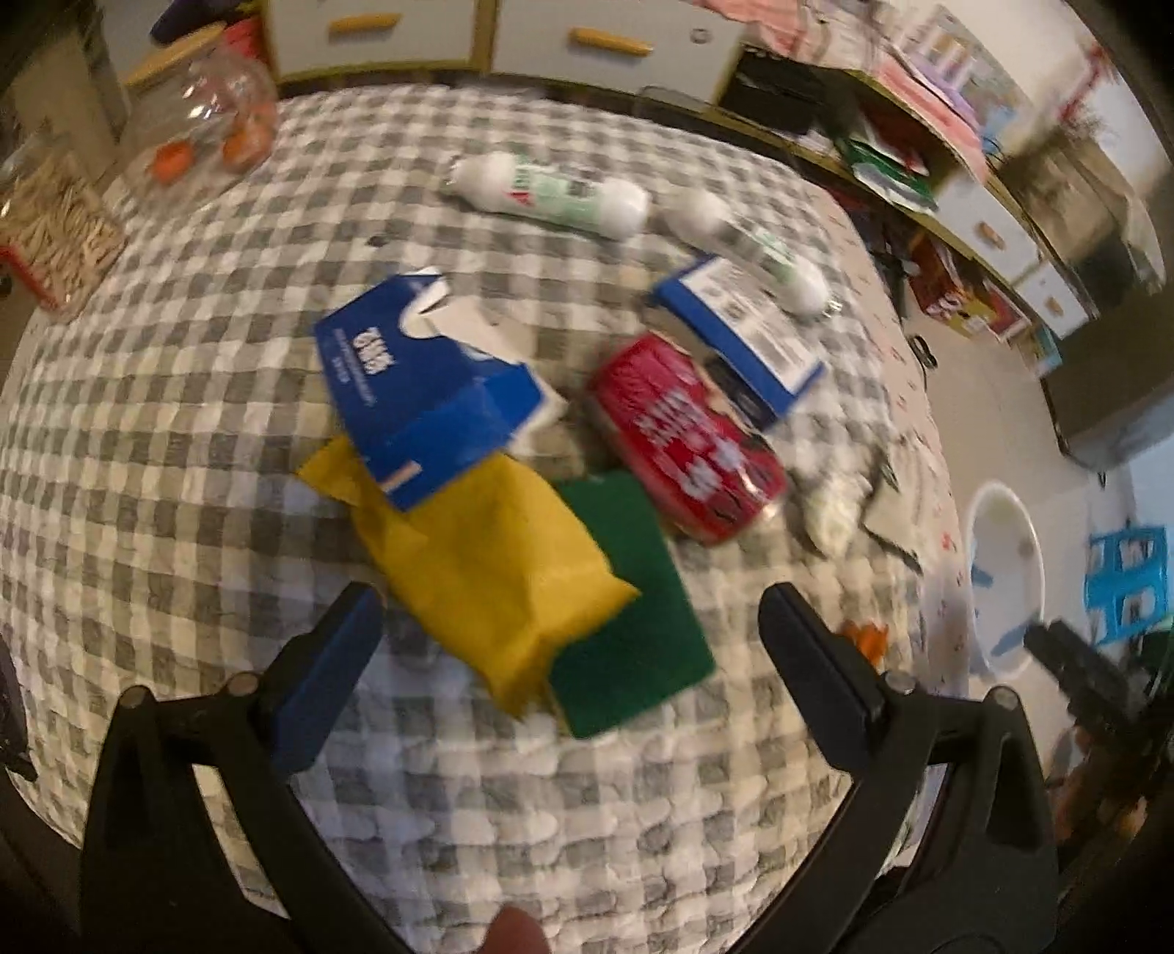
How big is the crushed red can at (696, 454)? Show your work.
Actual size ≈ 7.9 cm
Edge pixels: (620, 353), (749, 523)
Size in the image = √((749 − 620)² + (523 − 353)²) = 213 px
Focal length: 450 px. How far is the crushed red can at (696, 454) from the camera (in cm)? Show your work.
Distance from the camera = focal length × actual size / size in the image = 450 × 7.9 / 213 = 16.7 cm
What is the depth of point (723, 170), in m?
0.298
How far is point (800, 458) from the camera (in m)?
0.218
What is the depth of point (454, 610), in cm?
12.4
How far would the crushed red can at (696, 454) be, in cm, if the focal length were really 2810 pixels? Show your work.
Distance from the camera = focal length × actual size / size in the image = 2810 × 7.9 / 213 = 104.2 cm
